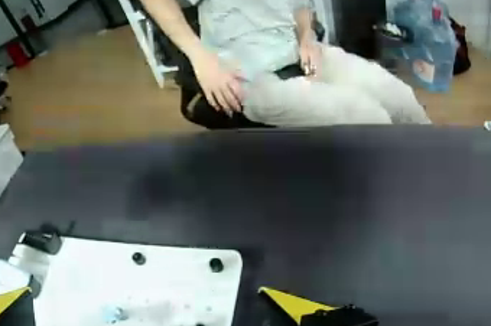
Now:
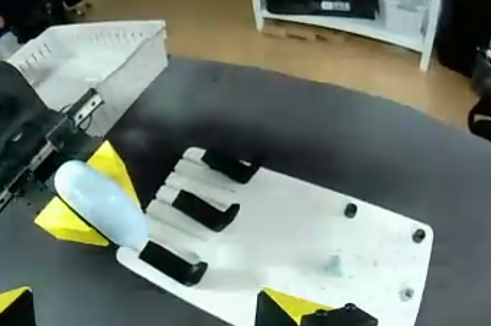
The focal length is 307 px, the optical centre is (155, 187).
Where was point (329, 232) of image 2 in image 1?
[120, 283]
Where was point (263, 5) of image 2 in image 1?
[159, 60]
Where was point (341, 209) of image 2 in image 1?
[130, 259]
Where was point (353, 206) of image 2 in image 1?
[138, 254]
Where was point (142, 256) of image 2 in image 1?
out of view
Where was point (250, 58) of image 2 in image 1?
[155, 116]
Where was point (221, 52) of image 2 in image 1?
[128, 118]
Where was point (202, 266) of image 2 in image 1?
out of view
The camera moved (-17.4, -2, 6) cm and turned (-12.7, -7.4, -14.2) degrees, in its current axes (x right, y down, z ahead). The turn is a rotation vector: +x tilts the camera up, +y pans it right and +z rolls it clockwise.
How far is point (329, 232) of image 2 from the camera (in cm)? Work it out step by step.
Match in image 1: (120, 283)
Lens distortion: too large to triangulate
Depth by eye ≈ 25.1 cm
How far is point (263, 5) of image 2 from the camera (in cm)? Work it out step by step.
Match in image 1: (159, 60)
Lens distortion: too large to triangulate
Depth by eye ≈ 167.6 cm
